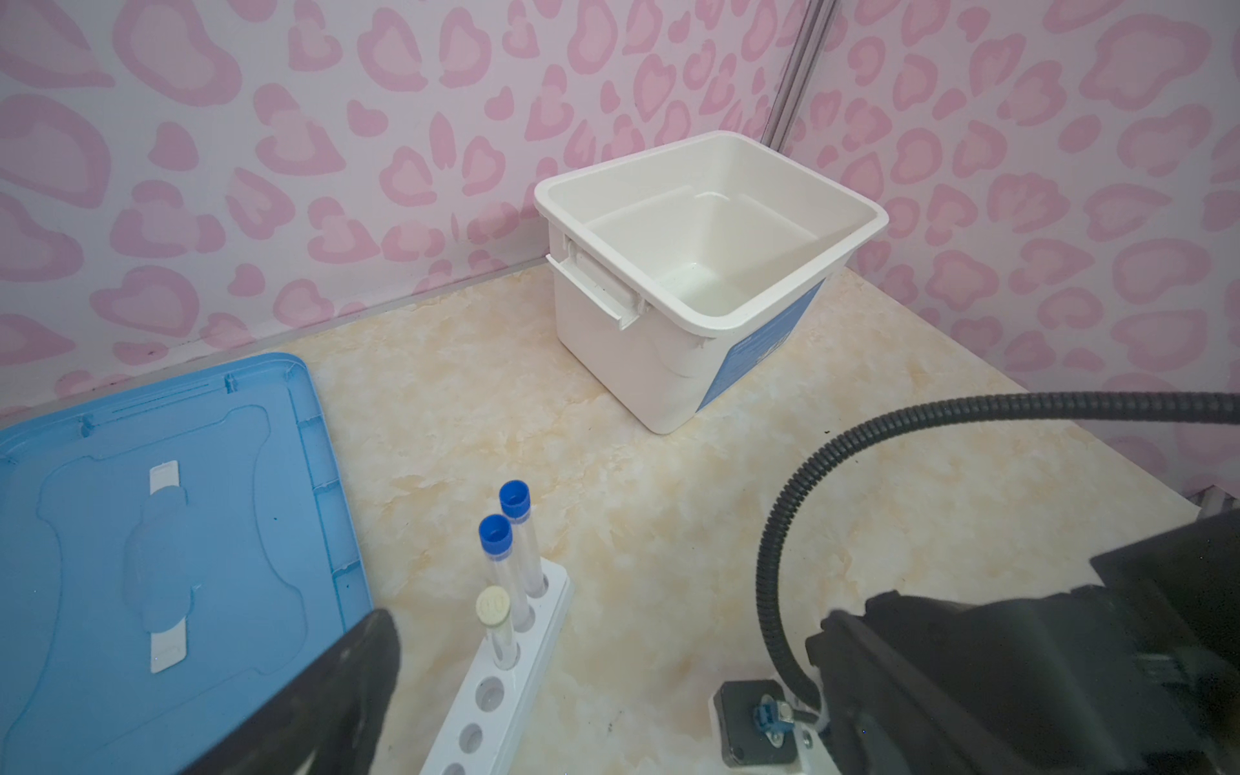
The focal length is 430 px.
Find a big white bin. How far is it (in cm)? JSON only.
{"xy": [704, 235], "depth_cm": 63.0}
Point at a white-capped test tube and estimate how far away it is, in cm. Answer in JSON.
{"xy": [493, 606], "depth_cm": 19.2}
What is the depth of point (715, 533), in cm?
40.3
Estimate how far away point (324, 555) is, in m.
0.343
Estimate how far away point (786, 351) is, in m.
0.574
